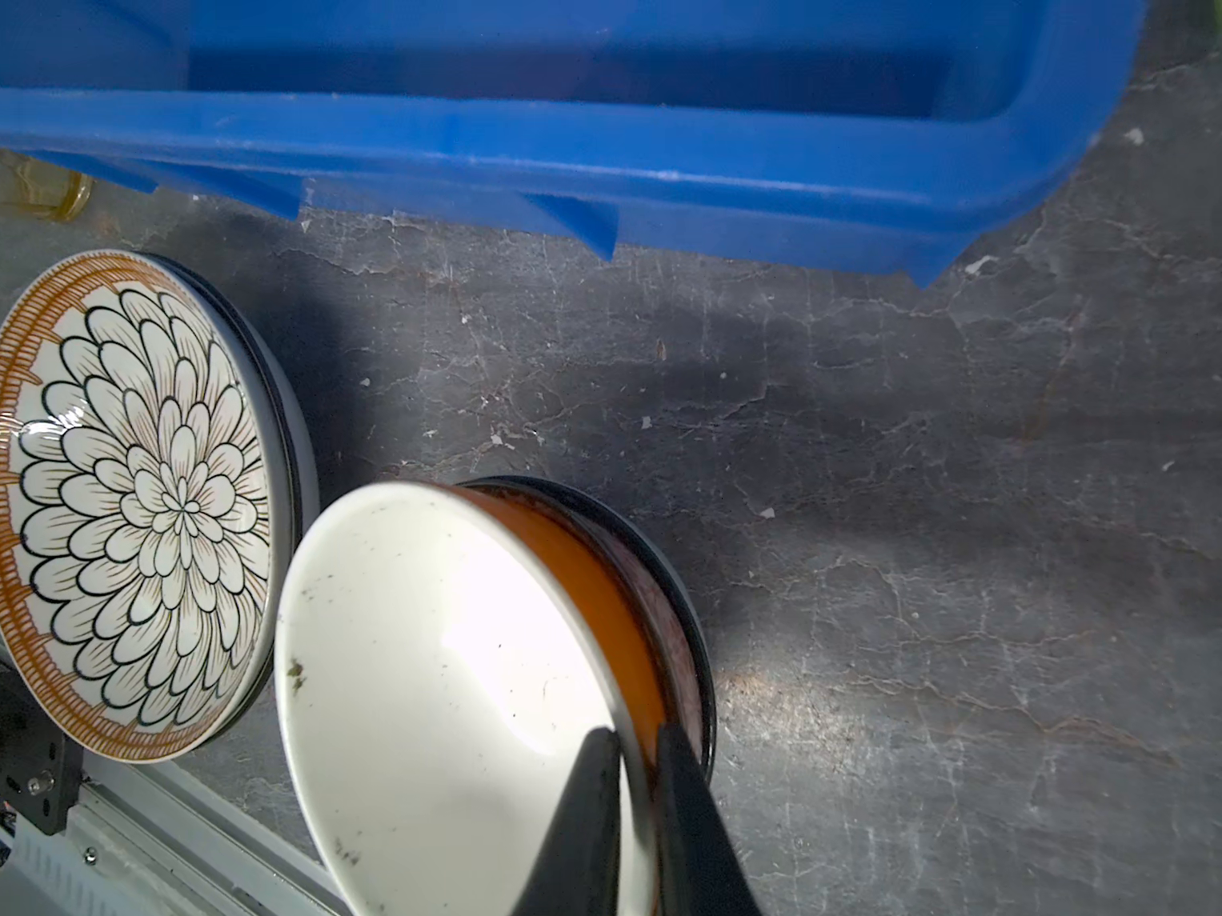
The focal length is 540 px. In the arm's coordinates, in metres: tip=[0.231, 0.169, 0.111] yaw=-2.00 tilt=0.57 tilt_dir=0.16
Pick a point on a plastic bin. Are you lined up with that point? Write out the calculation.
Plastic bin: at (839, 134)
Where the gripper would land: (631, 766)
Offset right in the image ≈ 0.035 m
Offset up in the image ≈ 0.097 m
Image right, in the arm's axes = (cos(yaw), sin(yaw)) = (cos(-2.00), sin(-2.00)) = (-0.416, -0.909)
Image up, in the arm's axes = (-sin(yaw), cos(yaw)) = (0.909, -0.416)
Move = offset right × image right + offset up × image up = 0.035 × (-0.416, -0.909) + 0.097 × (0.909, -0.416) = (0.074, -0.072) m
New position = tip + move = (0.231, 0.169) + (0.074, -0.072) = (0.305, 0.097) m
Distance to move = √(0.074² + (-0.072)²) = 0.103 m
Lined up (within 0.02 m)? 0.103 ≥ 0.02, so no
